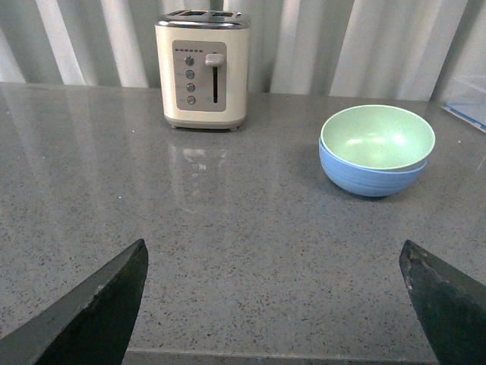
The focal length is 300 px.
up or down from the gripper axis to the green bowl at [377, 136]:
down
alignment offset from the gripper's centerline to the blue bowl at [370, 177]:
right 13.7 centimeters, down 9.4 centimeters
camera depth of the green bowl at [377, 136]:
43.5 centimeters
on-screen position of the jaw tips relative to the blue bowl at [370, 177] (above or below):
below
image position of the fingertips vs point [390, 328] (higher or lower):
higher
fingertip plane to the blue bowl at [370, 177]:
22.8 centimeters
